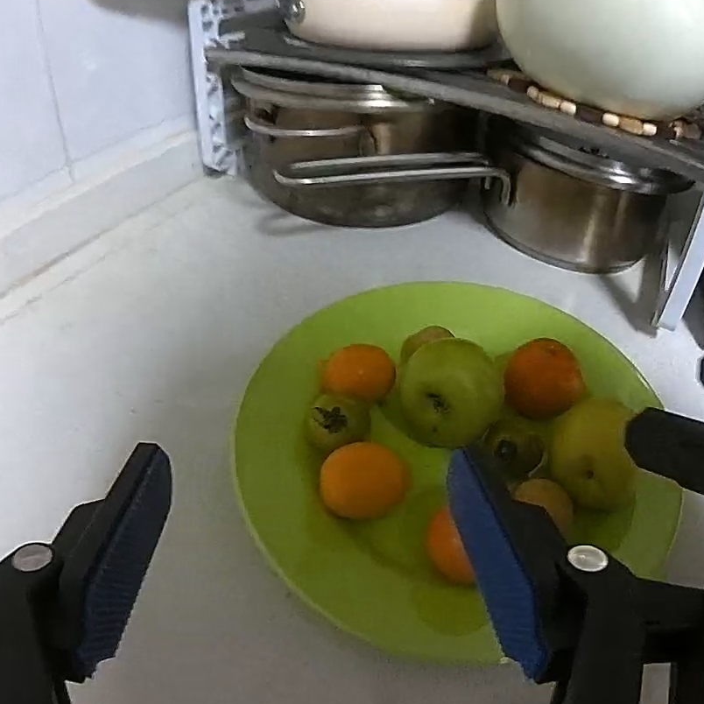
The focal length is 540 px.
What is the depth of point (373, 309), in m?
0.311
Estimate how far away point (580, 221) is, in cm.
34.2
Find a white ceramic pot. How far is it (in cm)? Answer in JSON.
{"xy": [614, 2], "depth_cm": 21.5}
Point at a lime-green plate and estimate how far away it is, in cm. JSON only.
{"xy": [386, 606], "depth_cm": 18.1}
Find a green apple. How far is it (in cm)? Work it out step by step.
Position in the image: (447, 391)
Edge pixels: (432, 447), (466, 340)
Size in pixels = sqrt((466 - 432)**2 + (447 - 340)**2) = 112 px
Real size ~ 5.1 cm
Distance from the camera = focal length * real size / size in pixels = 540 * 5.1 / 112 = 24.6 cm
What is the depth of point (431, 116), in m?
0.354
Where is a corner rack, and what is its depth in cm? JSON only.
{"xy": [491, 89], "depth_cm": 30.1}
